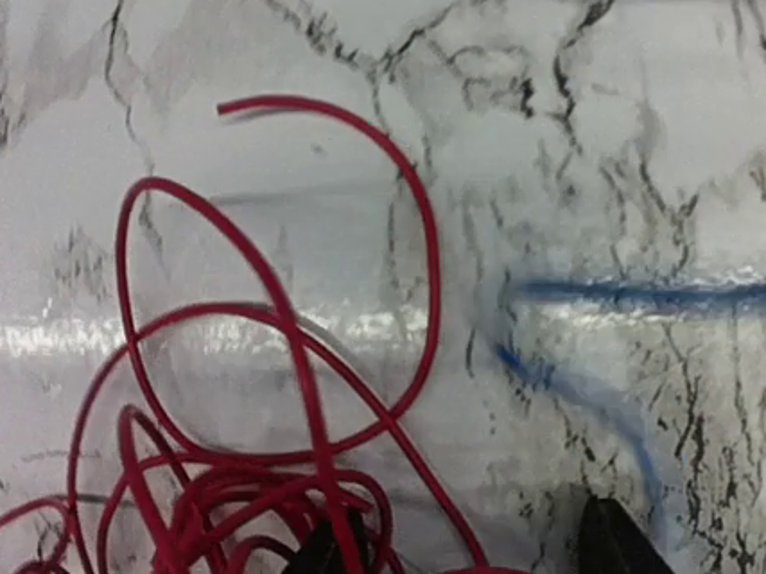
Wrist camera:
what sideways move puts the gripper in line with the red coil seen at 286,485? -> left 0.03 m
